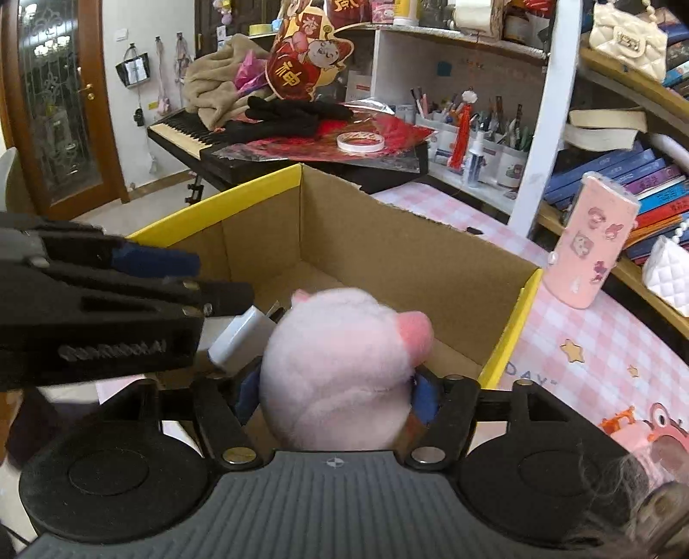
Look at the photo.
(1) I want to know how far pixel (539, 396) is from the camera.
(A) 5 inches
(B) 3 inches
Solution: B
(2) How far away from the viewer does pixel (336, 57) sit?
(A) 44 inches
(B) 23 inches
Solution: B
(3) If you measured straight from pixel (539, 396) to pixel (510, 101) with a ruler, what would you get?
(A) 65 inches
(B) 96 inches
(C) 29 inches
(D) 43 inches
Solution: C
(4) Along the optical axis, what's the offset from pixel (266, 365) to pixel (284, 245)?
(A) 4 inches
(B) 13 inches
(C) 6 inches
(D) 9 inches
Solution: D
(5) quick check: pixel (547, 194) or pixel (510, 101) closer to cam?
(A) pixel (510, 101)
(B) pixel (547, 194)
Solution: B
